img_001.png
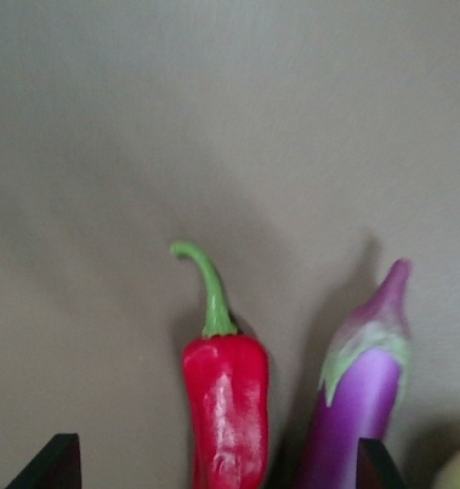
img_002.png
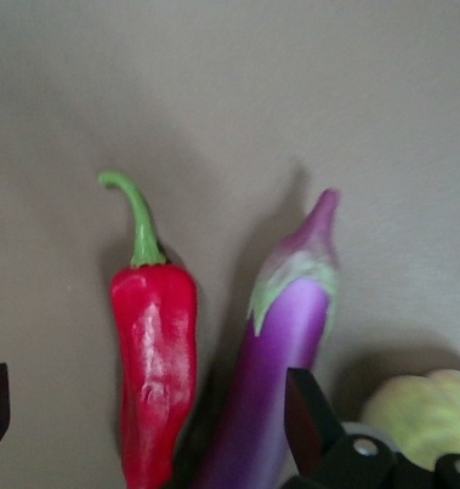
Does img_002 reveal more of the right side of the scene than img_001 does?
yes
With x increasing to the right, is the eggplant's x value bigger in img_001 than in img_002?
yes
